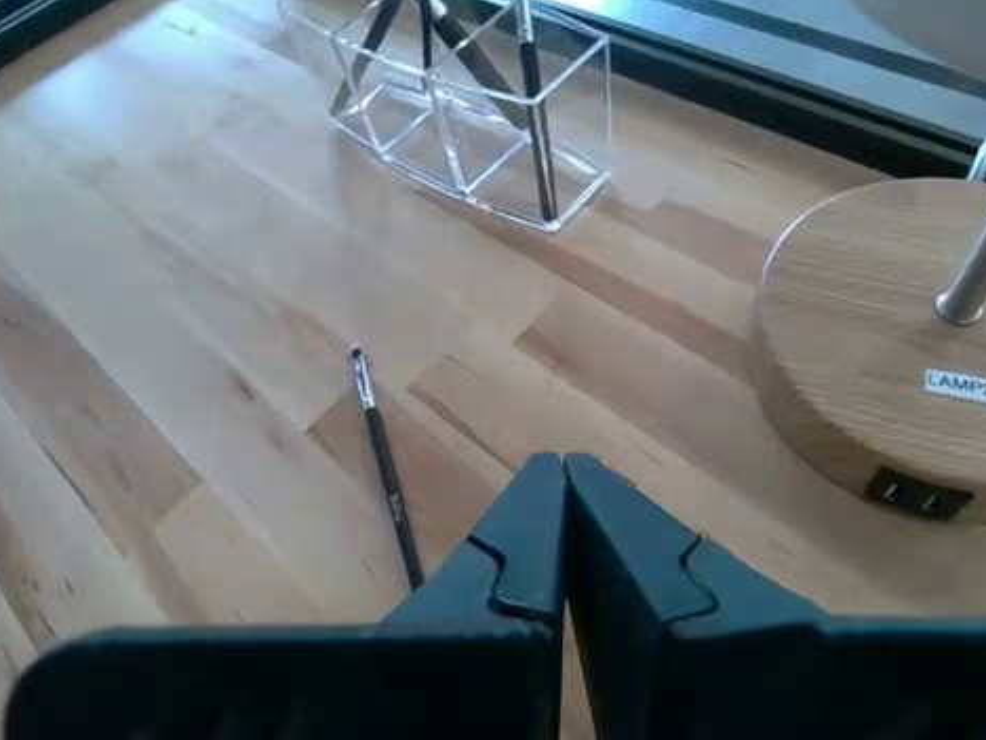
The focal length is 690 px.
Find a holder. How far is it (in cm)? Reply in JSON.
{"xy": [472, 112], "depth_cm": 41.0}
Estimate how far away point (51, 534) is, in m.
0.30
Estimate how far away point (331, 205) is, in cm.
38.9
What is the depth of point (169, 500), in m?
0.30
